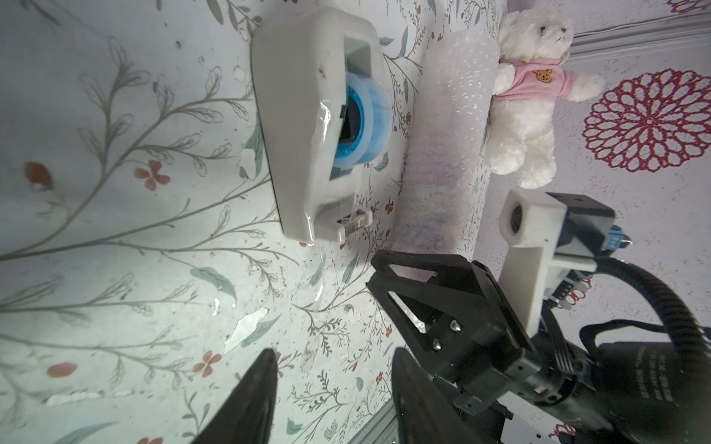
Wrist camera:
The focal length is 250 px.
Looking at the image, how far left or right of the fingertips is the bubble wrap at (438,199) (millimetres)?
Right by 101 mm
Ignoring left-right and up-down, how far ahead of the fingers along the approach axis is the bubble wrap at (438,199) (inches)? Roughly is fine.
Around 7 in
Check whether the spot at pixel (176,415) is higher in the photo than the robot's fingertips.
No
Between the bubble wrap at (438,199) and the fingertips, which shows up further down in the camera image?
The fingertips
